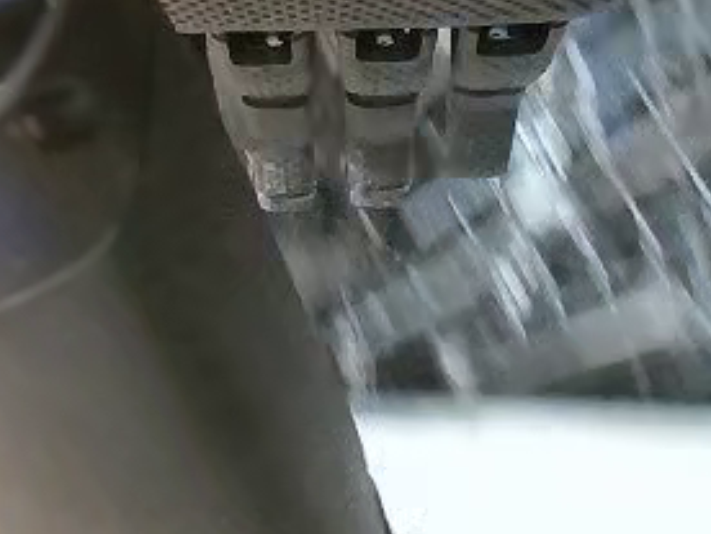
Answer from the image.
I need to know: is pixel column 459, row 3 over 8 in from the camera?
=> No
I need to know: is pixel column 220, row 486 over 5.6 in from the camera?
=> No
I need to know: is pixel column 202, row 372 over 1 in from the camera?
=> Yes
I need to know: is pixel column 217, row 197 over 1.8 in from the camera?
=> Yes
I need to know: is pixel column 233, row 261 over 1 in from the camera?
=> Yes
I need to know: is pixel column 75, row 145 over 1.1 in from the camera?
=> Yes
